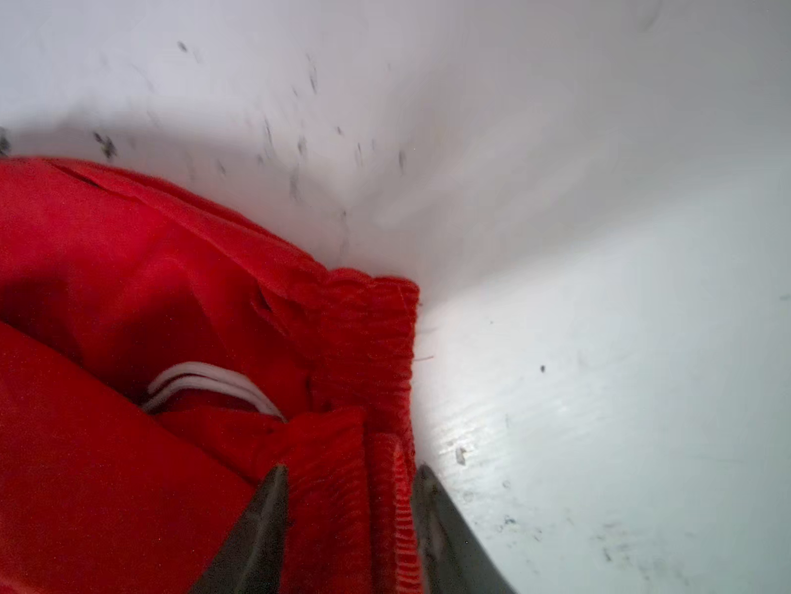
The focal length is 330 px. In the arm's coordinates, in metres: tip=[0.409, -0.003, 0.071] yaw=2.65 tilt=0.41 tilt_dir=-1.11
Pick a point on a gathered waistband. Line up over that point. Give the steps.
Gathered waistband: pixel (371, 349)
Spot straight below the gripper: (383, 398)
Error right in the image: about -0.006 m
Error up in the image: about 0.018 m
Image right, in the arm's axes = (cos(yaw), sin(yaw)) = (cos(2.65), sin(2.65)) = (-0.882, 0.472)
Image up, in the arm's axes = (-sin(yaw), cos(yaw)) = (-0.472, -0.882)
Move = error right * image right + error up * image up = -0.006 * (-0.882, 0.472) + 0.018 * (-0.472, -0.882) = (-0.003, -0.019) m
New position = tip + move = (0.409, -0.003) + (-0.003, -0.019) = (0.406, -0.022) m
Distance to move = sqrt((-0.003)^2 + (-0.019)^2) = 0.019 m
Lined up already (within 0.02 m)? 0.019 < 0.02, so yes
